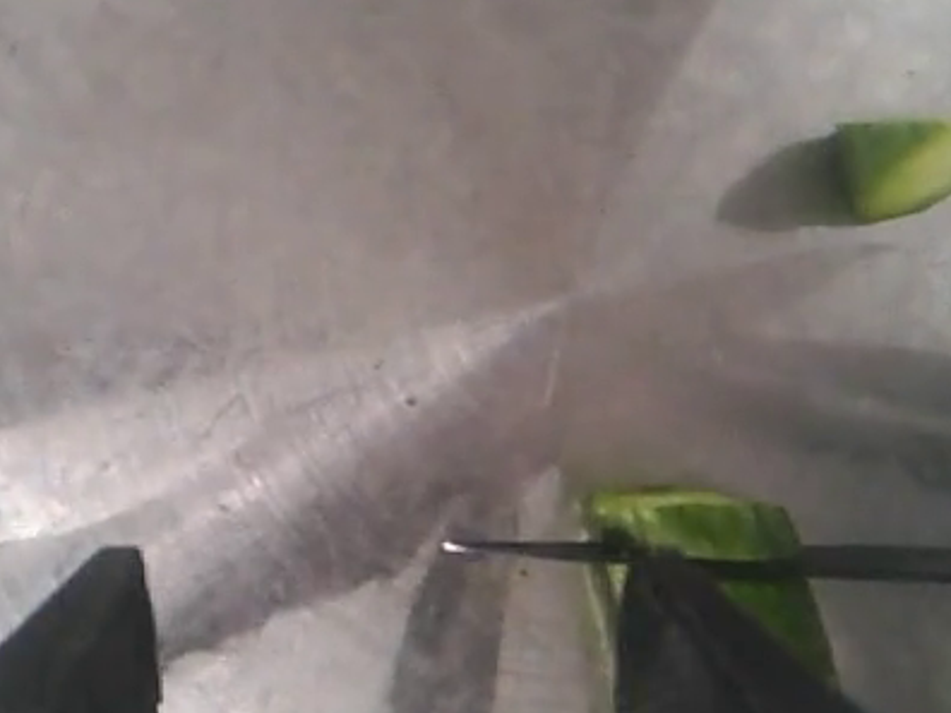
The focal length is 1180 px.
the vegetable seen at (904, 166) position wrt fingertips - 0.07 m to the right, 0.03 m up, 0.06 m forward
